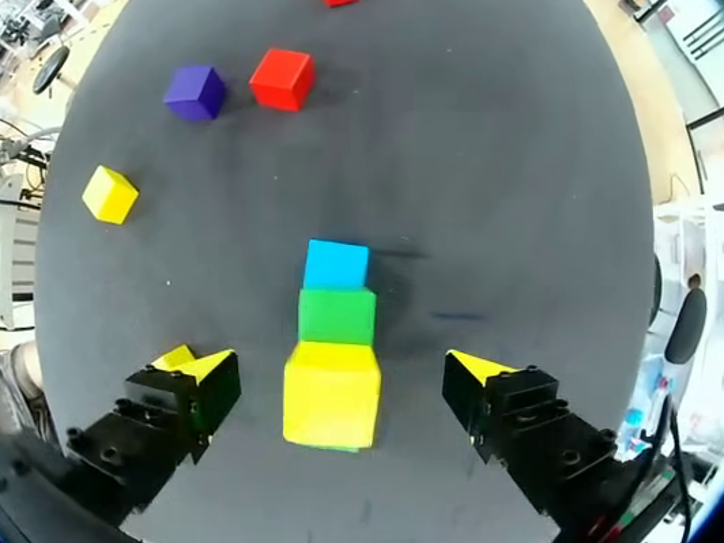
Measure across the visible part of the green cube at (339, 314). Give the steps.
Real size: about 3.0 cm
Edge pixels: (300, 312), (375, 317)
Size in pixels = sqrt((375 - 300)^2 + (317 - 312)^2) = 75 px
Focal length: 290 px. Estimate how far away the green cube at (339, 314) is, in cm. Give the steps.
Depth = focal length * real size / size in pixels = 290 * 3.0 / 75 = 11.6 cm
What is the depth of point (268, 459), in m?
0.163
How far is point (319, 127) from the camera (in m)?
0.176
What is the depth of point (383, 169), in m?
0.174
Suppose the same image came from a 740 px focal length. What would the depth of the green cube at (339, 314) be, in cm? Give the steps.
Depth = focal length * real size / size in pixels = 740 * 3.0 / 75 = 29.6 cm
